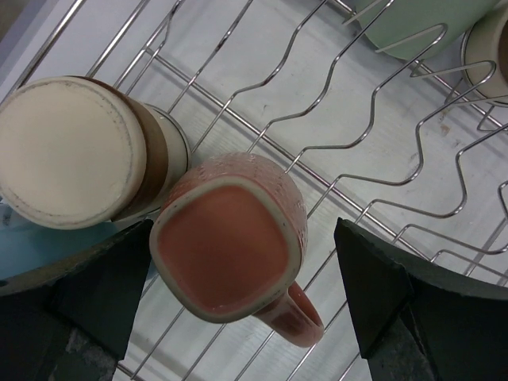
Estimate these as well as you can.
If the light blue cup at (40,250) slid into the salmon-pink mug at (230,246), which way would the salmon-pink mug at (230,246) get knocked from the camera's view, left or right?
right

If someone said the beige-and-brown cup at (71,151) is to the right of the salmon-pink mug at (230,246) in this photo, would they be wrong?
yes

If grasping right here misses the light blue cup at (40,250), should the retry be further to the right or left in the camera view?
left

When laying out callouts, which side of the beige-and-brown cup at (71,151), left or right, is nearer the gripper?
right

